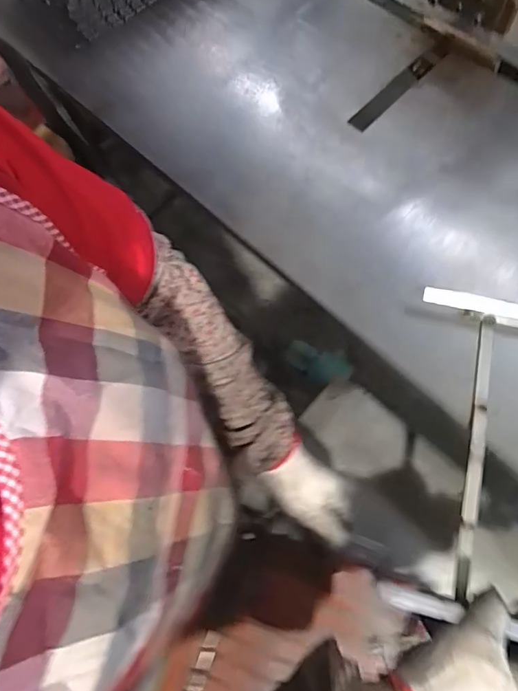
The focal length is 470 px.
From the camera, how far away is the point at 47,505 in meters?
0.206

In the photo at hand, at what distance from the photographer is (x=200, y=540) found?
353 millimetres

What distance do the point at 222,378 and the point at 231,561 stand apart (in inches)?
9.31

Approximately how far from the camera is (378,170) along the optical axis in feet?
1.768

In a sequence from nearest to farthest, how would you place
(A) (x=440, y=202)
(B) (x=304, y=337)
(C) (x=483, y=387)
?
(C) (x=483, y=387)
(A) (x=440, y=202)
(B) (x=304, y=337)

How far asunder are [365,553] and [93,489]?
1.329 ft

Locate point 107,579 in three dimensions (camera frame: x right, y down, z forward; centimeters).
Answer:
(-7.1, 10.9, 24.0)

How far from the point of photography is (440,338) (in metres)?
0.470

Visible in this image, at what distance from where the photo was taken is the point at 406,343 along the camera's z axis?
18.53 inches

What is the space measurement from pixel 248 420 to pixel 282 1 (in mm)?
585

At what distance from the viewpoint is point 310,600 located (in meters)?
0.532

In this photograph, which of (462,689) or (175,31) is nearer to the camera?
(462,689)

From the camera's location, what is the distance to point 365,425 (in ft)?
1.916

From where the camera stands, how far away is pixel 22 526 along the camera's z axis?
0.200 m

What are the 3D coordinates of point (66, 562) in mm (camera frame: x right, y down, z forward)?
(-82, 91, 217)

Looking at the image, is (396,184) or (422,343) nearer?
(422,343)

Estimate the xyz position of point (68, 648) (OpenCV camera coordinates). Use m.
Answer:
(-0.082, 0.131, 0.225)

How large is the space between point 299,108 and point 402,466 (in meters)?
0.459

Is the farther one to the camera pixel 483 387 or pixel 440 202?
pixel 440 202

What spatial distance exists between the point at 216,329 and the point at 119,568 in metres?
0.221

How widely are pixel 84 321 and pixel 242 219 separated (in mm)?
316

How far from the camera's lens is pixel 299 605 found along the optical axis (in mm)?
533

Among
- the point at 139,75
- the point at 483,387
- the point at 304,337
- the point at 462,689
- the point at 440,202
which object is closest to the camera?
the point at 462,689
